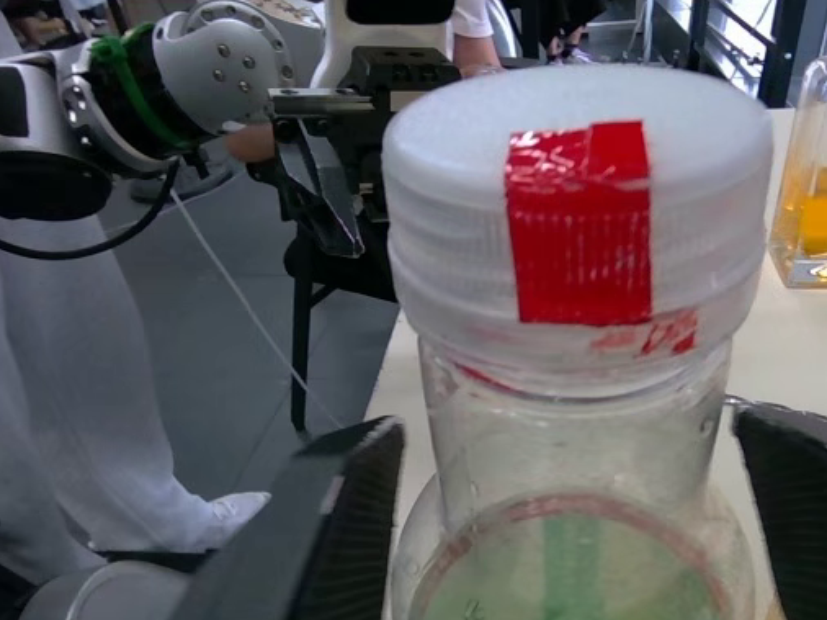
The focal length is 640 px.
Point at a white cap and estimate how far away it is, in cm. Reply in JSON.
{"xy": [576, 179], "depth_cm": 5.5}
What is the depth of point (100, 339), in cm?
80.4
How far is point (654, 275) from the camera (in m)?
0.059
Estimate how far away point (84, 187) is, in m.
0.326
